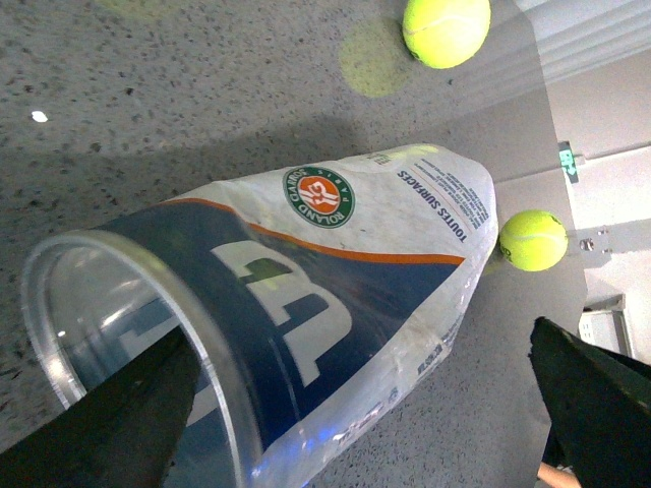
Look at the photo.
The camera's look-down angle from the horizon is 38 degrees.
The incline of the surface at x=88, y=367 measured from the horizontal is 7 degrees.
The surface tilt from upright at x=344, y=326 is 62 degrees.
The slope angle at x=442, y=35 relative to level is 90 degrees.
